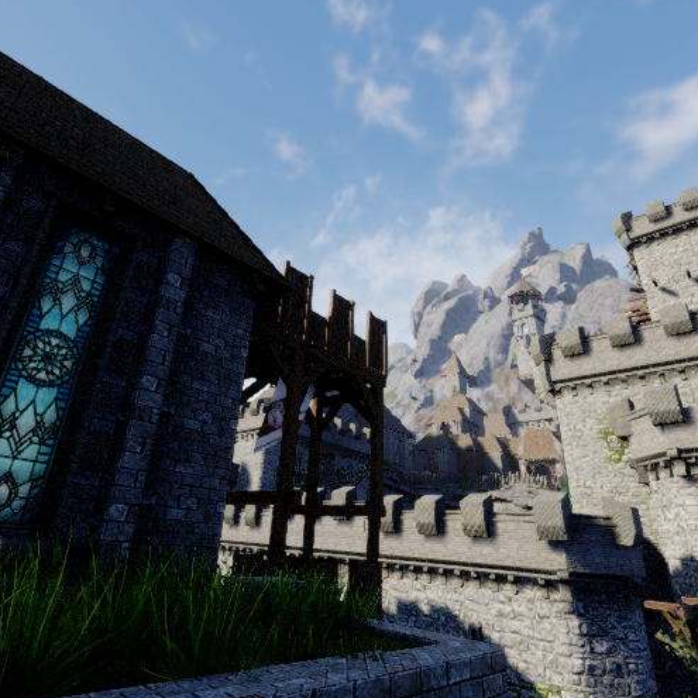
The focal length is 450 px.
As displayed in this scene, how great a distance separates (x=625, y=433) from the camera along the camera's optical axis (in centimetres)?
2791

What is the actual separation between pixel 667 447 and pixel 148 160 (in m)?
27.4

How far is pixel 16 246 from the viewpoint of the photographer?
6.20 meters

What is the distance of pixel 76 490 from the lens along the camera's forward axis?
20.2 feet

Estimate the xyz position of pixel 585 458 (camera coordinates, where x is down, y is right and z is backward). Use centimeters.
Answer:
(704, 1515, -3075)

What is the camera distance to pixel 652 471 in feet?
86.9

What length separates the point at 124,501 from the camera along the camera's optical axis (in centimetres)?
641

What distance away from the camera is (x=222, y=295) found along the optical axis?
911 centimetres

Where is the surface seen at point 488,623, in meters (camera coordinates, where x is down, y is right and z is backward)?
(14.08, 7.03, -24.36)

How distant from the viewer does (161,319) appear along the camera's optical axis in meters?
7.48

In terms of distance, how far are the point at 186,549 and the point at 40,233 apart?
18.0 feet

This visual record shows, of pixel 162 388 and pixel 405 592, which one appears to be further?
pixel 405 592

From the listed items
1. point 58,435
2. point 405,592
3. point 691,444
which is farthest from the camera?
point 405,592

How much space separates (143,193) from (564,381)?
103 ft

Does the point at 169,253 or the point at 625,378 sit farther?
the point at 625,378

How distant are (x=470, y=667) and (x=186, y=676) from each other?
280 cm

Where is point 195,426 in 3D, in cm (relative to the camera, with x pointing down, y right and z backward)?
(138, -281, -800)

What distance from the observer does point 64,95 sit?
891 cm

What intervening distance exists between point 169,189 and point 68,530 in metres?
6.68

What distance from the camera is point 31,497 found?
593cm

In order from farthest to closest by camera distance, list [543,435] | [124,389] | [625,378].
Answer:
[543,435]
[625,378]
[124,389]

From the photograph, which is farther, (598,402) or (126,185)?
(598,402)

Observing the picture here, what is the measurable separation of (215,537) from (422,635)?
12.9ft
